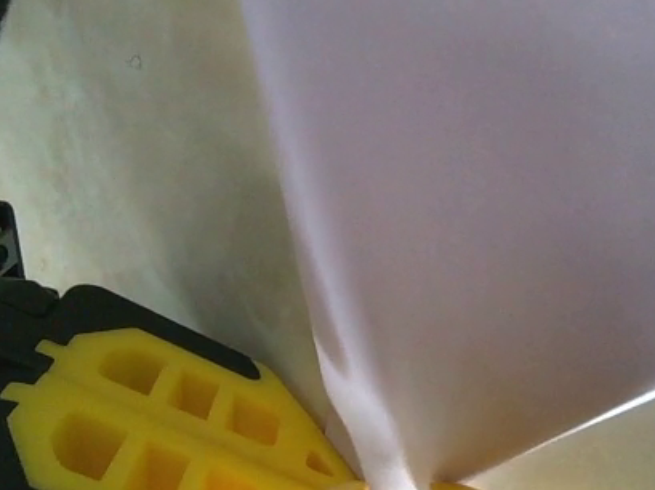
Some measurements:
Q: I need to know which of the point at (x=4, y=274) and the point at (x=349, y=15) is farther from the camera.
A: point at (x=4, y=274)
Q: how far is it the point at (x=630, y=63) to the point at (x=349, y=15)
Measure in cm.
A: 5.0
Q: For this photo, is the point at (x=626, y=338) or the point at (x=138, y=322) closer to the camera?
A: point at (x=626, y=338)
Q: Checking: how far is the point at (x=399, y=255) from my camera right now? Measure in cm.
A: 10.4
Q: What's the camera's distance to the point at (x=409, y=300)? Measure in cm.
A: 10.3
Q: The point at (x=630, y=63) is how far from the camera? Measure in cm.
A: 7.3
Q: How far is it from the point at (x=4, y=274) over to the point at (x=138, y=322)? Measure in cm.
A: 4.9
